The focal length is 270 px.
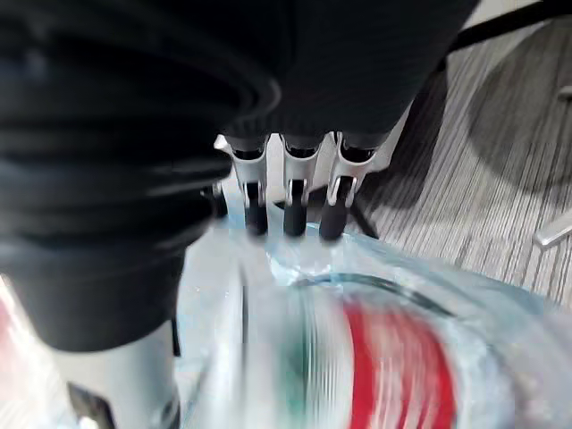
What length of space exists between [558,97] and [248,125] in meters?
0.68

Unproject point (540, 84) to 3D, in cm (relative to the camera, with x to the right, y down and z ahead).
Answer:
(51.2, -27.8, 50.8)

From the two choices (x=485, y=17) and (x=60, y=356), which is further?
(x=485, y=17)

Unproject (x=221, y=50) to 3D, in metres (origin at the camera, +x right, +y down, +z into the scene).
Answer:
(-0.010, -0.030, 0.046)

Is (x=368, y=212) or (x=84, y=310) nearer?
(x=84, y=310)

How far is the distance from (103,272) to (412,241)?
1.677 feet

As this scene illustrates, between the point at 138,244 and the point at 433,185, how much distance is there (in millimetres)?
582

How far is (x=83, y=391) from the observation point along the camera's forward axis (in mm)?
64

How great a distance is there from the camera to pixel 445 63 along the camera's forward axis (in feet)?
2.37

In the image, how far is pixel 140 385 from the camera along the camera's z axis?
6.7cm

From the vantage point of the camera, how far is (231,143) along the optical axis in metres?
0.12

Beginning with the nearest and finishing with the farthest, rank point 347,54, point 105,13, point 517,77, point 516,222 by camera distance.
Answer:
point 105,13
point 347,54
point 516,222
point 517,77

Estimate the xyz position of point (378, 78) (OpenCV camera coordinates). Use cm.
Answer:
(2.4, -3.5, 6.4)

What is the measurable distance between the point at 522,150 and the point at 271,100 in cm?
59.1

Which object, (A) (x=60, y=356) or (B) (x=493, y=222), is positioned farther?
(B) (x=493, y=222)

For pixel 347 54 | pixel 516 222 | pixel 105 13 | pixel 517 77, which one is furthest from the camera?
pixel 517 77

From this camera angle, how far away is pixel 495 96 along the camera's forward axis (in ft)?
1.83

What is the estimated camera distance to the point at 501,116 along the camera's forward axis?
521 mm

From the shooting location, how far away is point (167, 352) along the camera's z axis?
0.07 metres

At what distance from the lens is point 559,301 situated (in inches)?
12.31

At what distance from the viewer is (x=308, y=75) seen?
0.199 feet

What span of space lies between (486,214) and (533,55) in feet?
1.38
